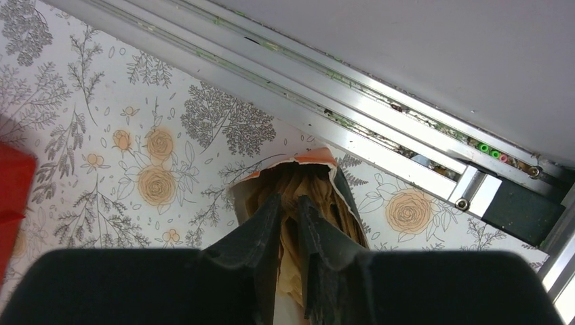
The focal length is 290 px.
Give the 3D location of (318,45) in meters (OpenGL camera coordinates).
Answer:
(0.029, 0.124, -0.300)

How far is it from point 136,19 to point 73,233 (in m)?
0.227

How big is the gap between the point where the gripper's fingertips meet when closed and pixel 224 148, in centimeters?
14.1

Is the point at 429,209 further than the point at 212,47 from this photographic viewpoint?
No

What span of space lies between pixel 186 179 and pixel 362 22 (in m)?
0.228

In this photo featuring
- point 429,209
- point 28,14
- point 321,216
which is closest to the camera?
point 321,216

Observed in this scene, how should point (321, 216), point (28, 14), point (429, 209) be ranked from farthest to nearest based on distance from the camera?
point (28, 14)
point (429, 209)
point (321, 216)

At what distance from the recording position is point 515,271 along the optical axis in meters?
0.032

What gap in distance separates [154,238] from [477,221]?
0.301 meters

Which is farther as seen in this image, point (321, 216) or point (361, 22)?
point (361, 22)

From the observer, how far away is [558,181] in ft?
0.939

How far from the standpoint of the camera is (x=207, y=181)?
27.7 centimetres

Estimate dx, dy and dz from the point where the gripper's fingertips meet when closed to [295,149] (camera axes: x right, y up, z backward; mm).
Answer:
(6, 33, -115)

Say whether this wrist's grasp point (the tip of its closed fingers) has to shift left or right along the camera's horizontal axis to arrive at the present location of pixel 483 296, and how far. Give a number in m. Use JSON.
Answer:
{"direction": "right", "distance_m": 0.021}

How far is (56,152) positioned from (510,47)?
44.9 centimetres

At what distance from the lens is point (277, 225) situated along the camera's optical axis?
0.118 metres

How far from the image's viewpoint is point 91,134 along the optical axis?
285 millimetres

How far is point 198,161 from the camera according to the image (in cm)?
27.6

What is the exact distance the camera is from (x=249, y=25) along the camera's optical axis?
0.303 metres

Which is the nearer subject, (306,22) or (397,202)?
(397,202)

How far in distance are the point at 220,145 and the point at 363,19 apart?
18.4 cm

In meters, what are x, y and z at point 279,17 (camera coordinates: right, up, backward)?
(-0.011, 0.151, -0.297)

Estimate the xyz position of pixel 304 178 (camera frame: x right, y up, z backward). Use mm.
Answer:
(8, -7, -161)

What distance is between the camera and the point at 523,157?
28.9 cm

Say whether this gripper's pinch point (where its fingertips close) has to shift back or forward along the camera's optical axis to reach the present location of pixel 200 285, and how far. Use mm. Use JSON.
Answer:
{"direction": "back", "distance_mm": 114}

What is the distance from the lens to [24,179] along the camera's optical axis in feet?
0.937

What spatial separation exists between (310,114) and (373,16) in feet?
0.375
